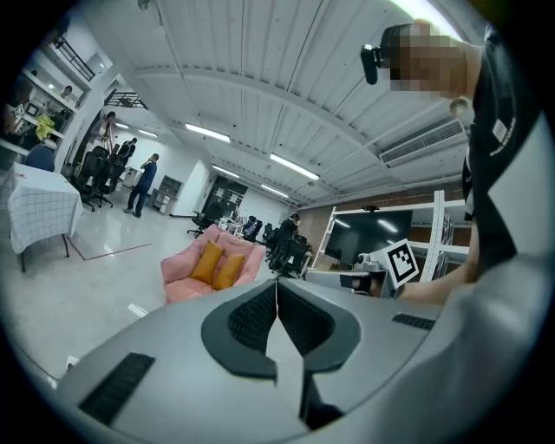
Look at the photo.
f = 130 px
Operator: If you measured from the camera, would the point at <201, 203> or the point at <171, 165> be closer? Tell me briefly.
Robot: The point at <171, 165>, it seems.
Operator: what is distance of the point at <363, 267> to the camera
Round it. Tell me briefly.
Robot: Roughly 0.2 meters.
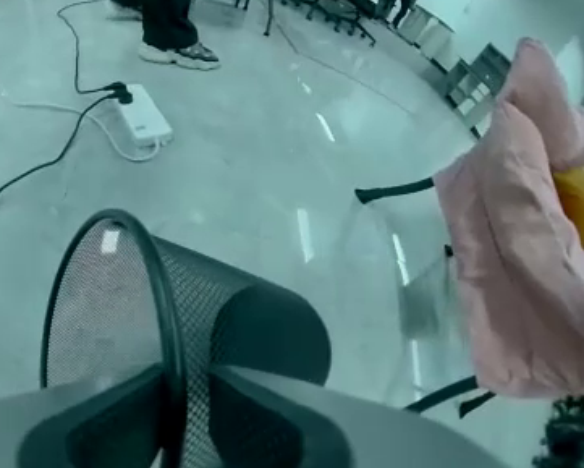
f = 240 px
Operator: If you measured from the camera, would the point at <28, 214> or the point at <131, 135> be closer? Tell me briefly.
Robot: The point at <28, 214>, it seems.
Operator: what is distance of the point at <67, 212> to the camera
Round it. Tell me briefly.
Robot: Roughly 0.3 meters.
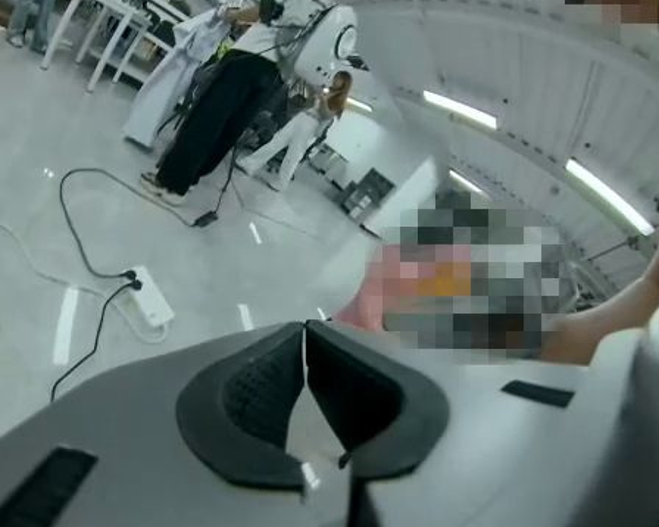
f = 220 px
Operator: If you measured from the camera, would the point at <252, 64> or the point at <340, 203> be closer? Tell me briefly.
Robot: The point at <252, 64>, it seems.
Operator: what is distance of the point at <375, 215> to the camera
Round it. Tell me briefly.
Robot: Roughly 5.3 meters.
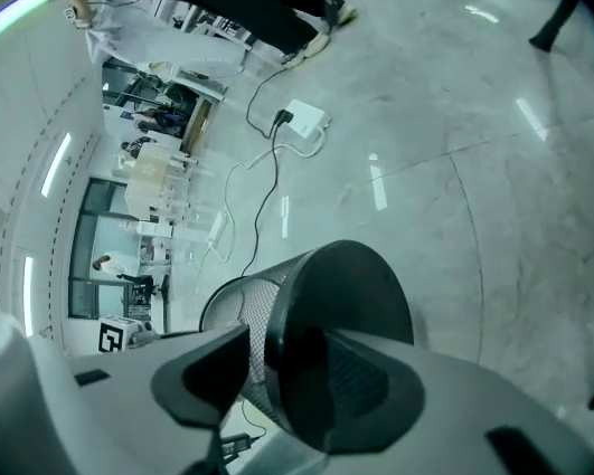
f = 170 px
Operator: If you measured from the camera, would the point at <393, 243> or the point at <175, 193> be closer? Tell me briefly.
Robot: The point at <393, 243>, it seems.
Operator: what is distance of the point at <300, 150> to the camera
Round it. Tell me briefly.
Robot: Roughly 0.5 meters.
